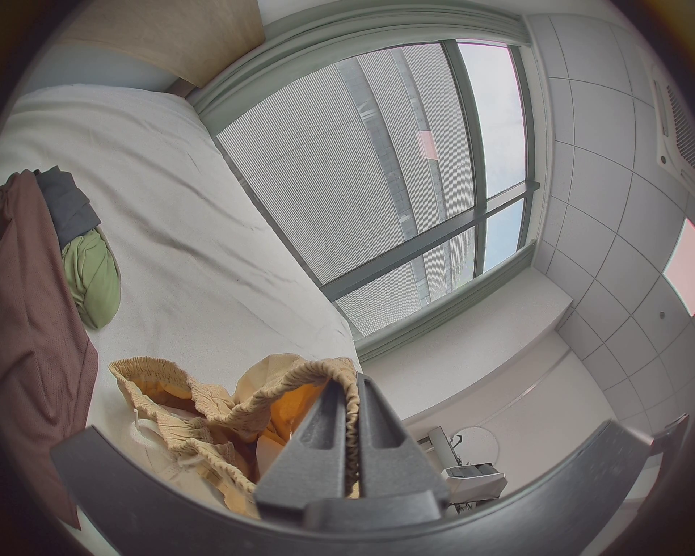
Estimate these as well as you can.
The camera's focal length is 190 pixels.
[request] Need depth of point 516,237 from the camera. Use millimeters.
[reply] Roughly 1911 millimeters.
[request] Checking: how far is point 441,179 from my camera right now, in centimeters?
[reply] It's 129 centimeters away.
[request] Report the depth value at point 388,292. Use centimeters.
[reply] 171 centimeters or so.
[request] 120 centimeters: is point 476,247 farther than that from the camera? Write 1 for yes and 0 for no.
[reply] 1
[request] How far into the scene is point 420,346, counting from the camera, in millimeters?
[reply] It's about 2048 millimeters away.
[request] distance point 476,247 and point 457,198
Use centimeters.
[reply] Straight line: 62 centimeters.
